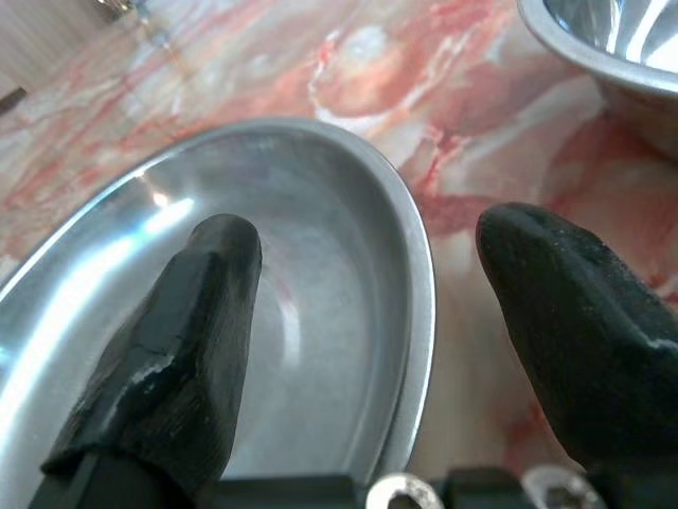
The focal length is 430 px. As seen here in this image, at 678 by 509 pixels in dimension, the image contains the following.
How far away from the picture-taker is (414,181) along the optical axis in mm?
154

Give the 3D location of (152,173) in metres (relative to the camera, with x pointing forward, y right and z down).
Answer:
(0.182, -0.080, -0.034)

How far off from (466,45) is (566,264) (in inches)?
6.18

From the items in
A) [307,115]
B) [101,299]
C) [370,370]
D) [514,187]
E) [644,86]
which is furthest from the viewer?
[307,115]

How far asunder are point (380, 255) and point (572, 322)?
0.065 metres

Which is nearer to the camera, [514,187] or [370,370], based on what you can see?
[370,370]

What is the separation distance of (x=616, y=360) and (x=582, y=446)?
0.019 m

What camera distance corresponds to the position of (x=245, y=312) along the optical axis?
0.090m

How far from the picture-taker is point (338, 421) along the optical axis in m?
0.110

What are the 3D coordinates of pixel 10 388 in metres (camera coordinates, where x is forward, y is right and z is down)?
(0.166, -0.128, 0.052)

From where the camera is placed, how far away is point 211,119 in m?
0.274

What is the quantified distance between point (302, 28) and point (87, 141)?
0.219m

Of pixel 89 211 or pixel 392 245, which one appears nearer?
pixel 392 245

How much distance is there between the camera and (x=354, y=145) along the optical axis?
138 mm

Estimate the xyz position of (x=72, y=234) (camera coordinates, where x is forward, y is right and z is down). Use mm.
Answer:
(185, -116, -8)

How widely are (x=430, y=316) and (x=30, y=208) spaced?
13.96 inches

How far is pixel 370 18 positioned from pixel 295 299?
20.3 cm

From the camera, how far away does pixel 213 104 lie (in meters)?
0.293

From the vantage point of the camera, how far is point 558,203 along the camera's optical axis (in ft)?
0.405

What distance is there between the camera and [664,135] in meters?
0.106

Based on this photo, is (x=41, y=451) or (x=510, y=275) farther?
(x=41, y=451)

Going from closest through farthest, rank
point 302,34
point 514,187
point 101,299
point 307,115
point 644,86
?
point 644,86 < point 514,187 < point 101,299 < point 307,115 < point 302,34

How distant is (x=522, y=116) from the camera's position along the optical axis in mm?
151
